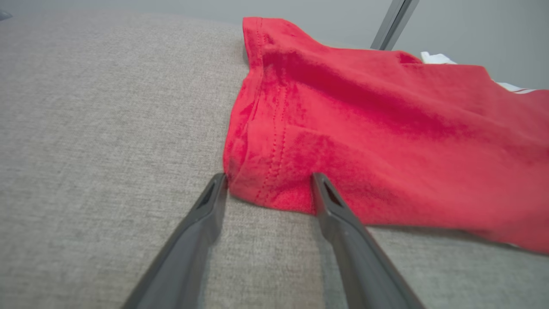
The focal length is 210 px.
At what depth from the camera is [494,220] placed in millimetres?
103

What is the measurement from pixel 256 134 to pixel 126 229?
70 mm

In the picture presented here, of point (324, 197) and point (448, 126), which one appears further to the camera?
point (448, 126)

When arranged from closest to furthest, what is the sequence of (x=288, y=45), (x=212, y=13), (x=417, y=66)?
(x=288, y=45), (x=417, y=66), (x=212, y=13)

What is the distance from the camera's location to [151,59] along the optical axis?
0.168 m

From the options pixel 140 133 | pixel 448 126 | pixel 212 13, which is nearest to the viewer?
pixel 140 133

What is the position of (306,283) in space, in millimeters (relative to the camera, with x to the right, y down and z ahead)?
(13, 48, 82)

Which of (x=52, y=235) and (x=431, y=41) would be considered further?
(x=431, y=41)

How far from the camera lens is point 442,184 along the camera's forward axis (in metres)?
0.118

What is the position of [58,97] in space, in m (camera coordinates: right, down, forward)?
(-0.136, -0.040, 0.125)

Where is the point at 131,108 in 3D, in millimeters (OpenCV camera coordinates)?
(-88, -33, 127)

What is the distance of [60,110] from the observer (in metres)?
0.119

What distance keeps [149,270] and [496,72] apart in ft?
3.040

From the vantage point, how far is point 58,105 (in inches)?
4.75

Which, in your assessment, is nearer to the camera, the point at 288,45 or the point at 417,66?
the point at 288,45

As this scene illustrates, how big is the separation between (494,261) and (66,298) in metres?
0.186

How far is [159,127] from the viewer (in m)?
0.120

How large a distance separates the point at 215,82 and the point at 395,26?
1.969 feet

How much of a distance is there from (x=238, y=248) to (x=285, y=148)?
0.051 metres

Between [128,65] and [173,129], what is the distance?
8.5 centimetres

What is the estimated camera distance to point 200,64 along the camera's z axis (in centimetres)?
17.2

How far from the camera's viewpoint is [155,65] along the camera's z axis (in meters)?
0.162

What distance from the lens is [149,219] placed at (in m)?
0.087
